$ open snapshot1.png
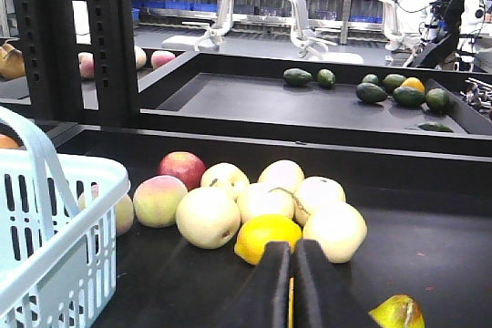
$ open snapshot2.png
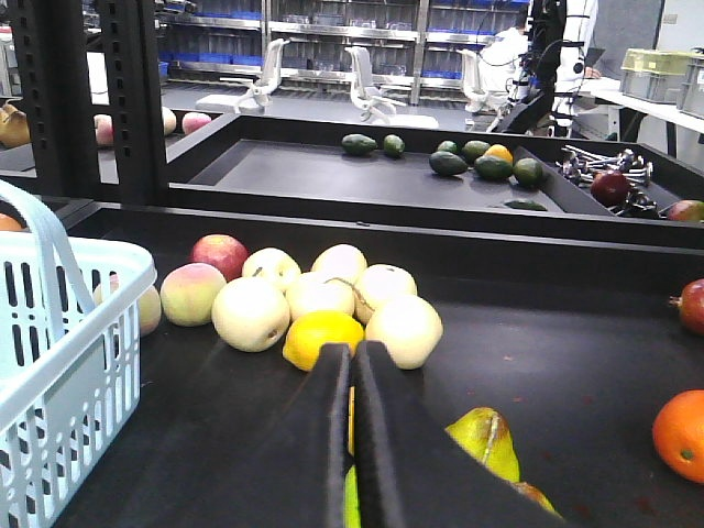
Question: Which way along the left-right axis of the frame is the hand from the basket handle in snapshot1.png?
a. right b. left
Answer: a

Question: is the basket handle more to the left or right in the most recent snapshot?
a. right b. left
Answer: b

